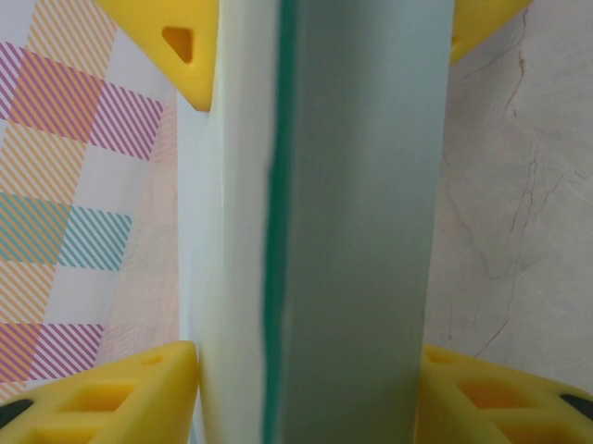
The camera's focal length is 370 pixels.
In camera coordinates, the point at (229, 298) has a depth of 6.5 cm.
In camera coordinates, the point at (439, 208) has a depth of 17.6 cm.
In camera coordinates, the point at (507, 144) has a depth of 15.7 cm.
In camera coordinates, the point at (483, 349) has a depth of 15.0 cm.
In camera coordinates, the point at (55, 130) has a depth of 46.3 cm.
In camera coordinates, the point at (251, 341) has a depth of 6.3 cm.
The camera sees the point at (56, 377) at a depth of 53.5 cm.
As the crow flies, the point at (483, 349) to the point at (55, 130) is 52.4 cm.
